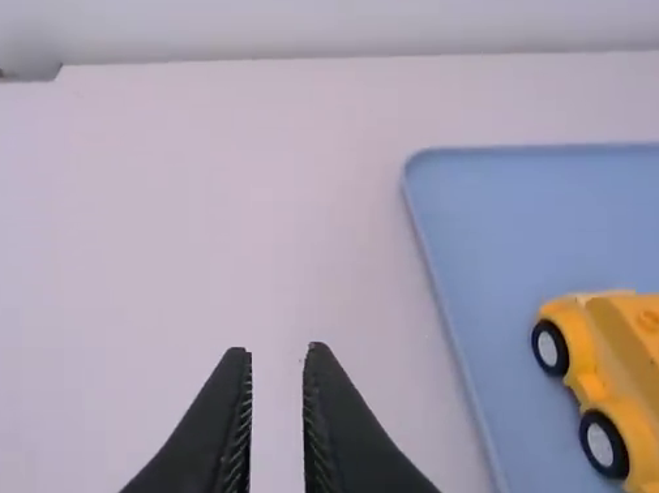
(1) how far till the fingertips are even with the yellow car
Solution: 0.107 m.
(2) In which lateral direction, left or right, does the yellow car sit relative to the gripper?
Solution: Right.
